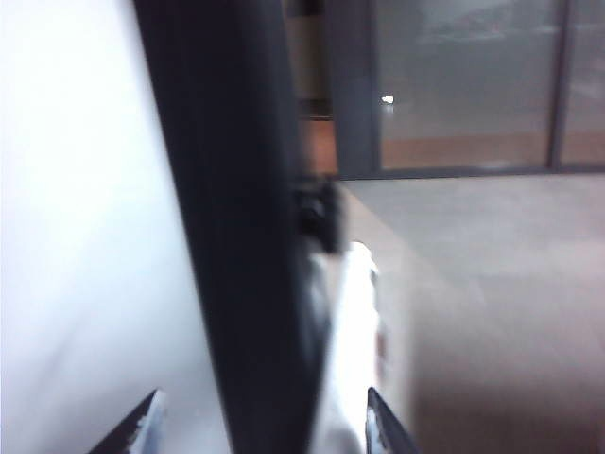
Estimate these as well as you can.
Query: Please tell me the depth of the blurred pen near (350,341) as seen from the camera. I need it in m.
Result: about 0.142 m
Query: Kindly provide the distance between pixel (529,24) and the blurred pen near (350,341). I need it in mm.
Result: about 2720 mm
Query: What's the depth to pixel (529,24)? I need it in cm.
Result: about 232.0 cm
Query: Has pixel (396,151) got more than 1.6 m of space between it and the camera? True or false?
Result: true
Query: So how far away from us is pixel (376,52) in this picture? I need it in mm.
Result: about 2441 mm
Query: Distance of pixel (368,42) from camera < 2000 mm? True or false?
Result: false
